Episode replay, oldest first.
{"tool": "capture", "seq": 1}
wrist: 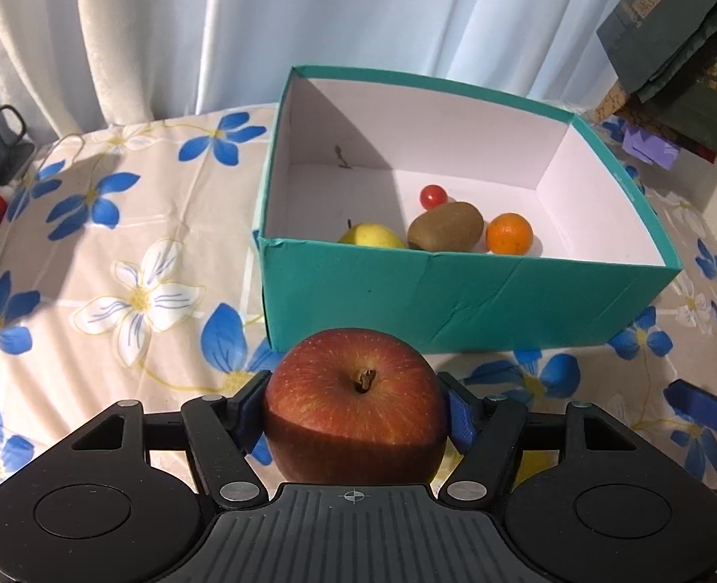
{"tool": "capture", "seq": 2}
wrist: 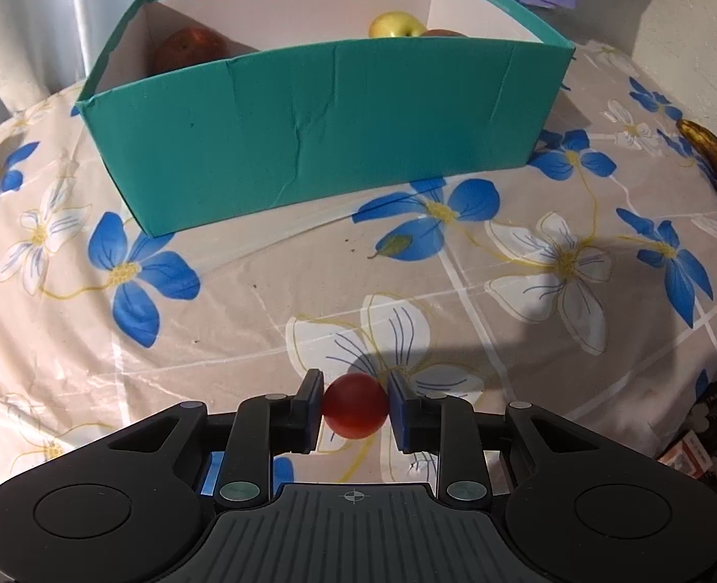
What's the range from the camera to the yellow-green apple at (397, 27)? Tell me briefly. Close to 0.281 m.
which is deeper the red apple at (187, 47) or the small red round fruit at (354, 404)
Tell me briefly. I'd go with the red apple.
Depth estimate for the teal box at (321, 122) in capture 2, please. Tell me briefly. Roughly 0.187 m.
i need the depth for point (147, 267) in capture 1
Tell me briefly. About 0.271 m from the camera.
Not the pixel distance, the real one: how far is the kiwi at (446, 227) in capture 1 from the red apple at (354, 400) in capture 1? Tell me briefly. I get 0.216 m.
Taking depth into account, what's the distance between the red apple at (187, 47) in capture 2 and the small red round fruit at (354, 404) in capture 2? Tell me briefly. Straight line: 0.302 m.
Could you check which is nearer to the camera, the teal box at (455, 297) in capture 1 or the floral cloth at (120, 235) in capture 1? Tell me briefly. The teal box, I think.
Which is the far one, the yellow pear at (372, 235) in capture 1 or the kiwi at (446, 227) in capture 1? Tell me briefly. The kiwi is more distant.
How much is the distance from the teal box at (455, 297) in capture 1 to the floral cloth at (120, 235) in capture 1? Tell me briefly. They're about 0.276 m apart.
